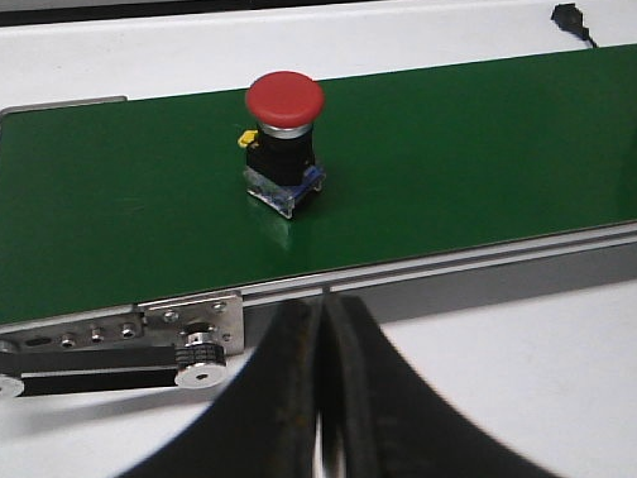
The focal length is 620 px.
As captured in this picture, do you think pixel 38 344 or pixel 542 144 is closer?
pixel 38 344

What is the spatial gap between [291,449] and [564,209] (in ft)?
1.07

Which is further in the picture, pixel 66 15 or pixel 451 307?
pixel 66 15

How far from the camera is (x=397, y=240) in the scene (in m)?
0.34

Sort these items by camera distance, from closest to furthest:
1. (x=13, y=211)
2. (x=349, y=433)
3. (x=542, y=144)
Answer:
(x=349, y=433) → (x=13, y=211) → (x=542, y=144)

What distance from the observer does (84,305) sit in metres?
0.31

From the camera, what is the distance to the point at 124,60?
0.52 meters

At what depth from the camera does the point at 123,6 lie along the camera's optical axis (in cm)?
55.3

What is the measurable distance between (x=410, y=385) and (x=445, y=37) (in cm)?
52.1

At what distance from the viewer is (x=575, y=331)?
1.295ft

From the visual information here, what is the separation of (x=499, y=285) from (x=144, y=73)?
1.081 ft

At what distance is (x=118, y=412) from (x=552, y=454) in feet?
0.79

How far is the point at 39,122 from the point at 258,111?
17.2cm

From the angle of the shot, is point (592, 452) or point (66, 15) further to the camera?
point (66, 15)

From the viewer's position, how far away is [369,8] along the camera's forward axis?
0.57m

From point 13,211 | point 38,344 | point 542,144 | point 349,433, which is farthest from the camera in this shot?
point 542,144

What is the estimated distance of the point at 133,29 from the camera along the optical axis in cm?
54.2

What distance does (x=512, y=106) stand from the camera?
16.07 inches

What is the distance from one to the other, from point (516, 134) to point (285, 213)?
6.37 inches

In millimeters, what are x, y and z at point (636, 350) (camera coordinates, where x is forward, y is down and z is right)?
(389, 68, 195)

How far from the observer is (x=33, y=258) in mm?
325

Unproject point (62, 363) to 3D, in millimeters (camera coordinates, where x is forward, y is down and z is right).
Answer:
(302, 59, -122)

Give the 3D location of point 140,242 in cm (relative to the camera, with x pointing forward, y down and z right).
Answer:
(33.4, 0.2, -9.5)
